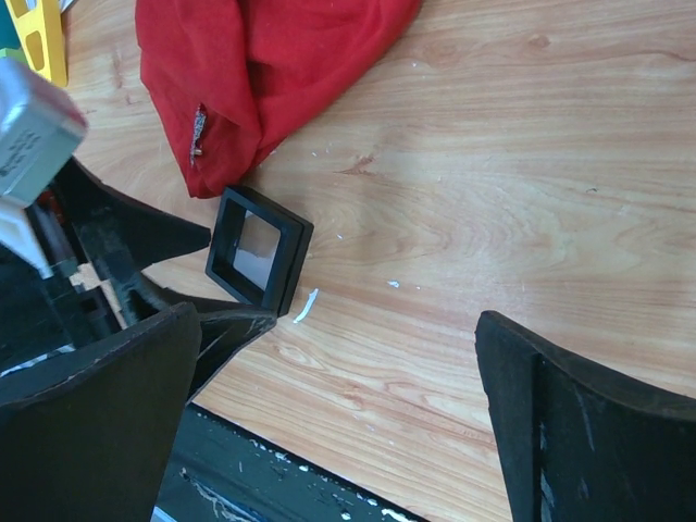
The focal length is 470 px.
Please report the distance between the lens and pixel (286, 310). 31.9cm
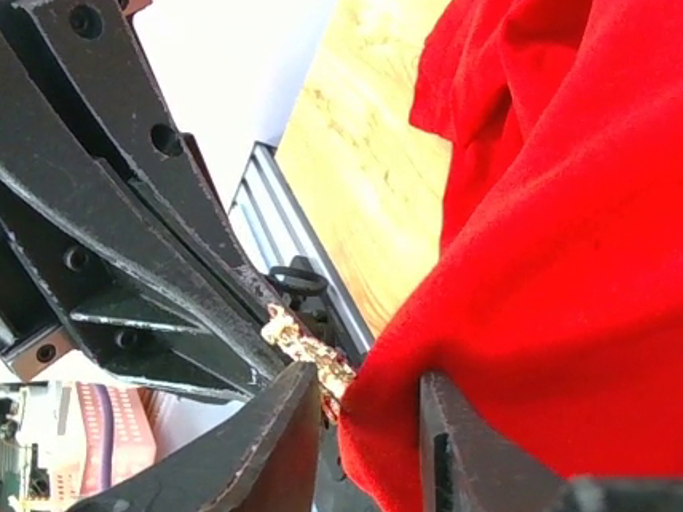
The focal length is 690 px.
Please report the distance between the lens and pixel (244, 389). 18.2cm
